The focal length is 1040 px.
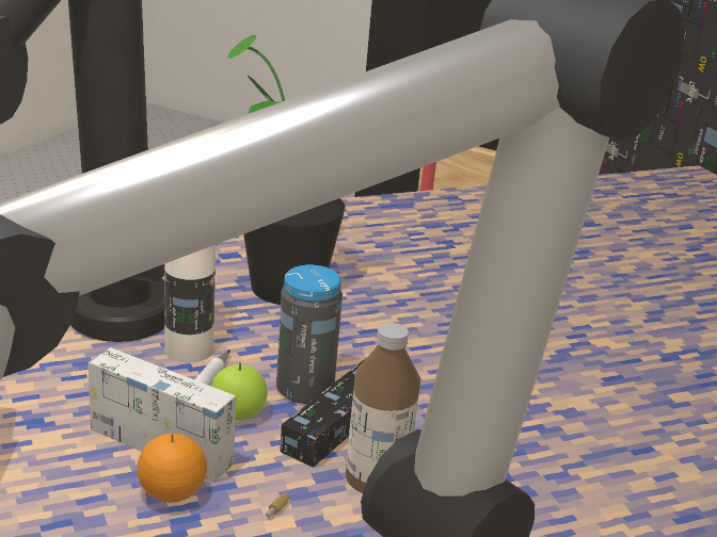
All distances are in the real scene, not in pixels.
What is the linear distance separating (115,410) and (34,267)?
46.1 cm

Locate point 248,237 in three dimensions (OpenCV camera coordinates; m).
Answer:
(-0.147, -0.042, 1.380)

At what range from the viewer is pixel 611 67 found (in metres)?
0.70

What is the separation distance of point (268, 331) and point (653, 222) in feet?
2.51

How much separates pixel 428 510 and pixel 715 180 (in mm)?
1325

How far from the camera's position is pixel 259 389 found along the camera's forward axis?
1147 millimetres

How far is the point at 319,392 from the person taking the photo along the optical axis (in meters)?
1.20

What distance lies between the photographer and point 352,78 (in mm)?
726

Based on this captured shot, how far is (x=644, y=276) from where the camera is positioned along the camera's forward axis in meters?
1.58

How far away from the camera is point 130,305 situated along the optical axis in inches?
51.29

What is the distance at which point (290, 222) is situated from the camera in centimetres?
134.5

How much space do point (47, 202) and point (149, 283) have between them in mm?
650

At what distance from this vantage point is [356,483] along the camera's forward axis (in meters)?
1.07

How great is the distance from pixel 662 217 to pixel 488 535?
1.07 metres

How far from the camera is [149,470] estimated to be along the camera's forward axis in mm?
1004

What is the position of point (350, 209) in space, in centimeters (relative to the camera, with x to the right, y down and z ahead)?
(-1.3, -9.7, 171.5)

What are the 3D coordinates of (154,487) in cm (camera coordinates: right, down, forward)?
(-19.8, 21.2, 100.5)

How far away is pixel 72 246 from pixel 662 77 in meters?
0.43
